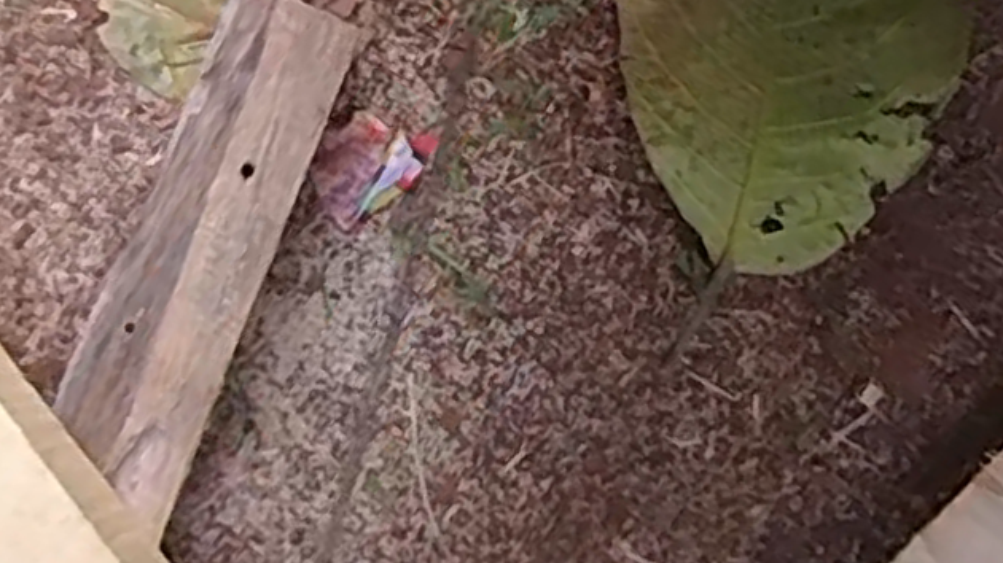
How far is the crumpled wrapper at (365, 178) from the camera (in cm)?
43.6
